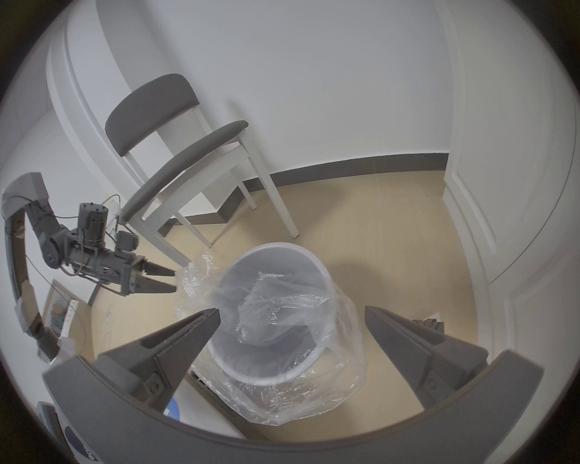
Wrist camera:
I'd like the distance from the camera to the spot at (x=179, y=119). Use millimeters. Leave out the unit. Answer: 565
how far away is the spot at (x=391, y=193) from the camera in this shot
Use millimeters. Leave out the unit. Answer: 574
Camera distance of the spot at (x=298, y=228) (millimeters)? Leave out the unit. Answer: 642
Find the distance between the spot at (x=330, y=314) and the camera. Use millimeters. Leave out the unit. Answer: 178
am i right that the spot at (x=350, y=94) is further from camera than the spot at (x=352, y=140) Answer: No.
